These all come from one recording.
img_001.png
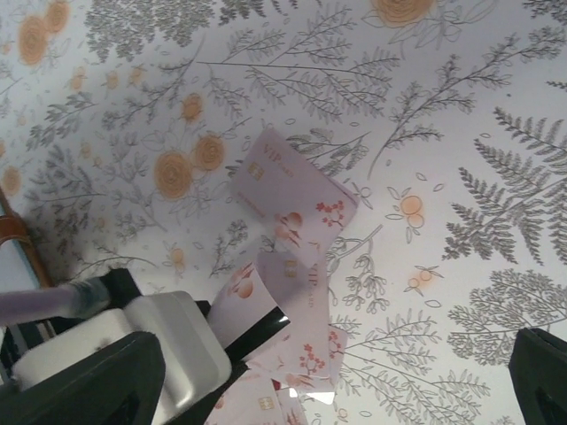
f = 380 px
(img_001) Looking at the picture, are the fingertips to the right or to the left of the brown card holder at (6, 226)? right
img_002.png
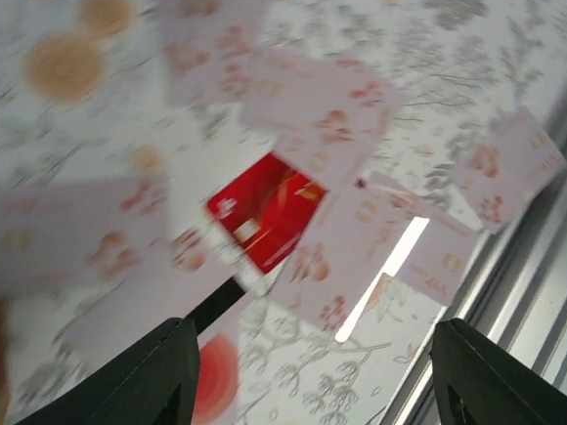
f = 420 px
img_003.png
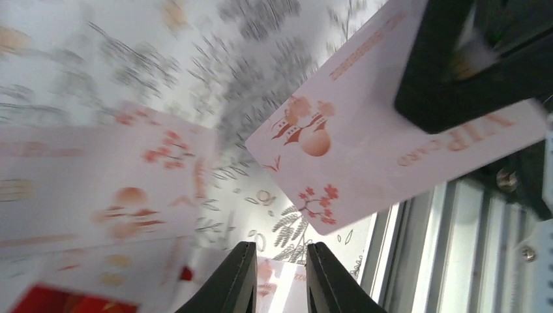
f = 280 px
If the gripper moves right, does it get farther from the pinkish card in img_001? Yes.
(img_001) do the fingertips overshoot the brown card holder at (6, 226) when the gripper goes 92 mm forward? No.
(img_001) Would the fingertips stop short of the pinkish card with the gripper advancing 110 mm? Yes.
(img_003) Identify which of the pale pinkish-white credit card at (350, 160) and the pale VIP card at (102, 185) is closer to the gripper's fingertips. pale pinkish-white credit card
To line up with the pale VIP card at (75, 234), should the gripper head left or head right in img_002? left
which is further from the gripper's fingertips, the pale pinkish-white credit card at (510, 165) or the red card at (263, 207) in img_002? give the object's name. pale pinkish-white credit card
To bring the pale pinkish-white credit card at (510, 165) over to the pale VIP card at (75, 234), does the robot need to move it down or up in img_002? down
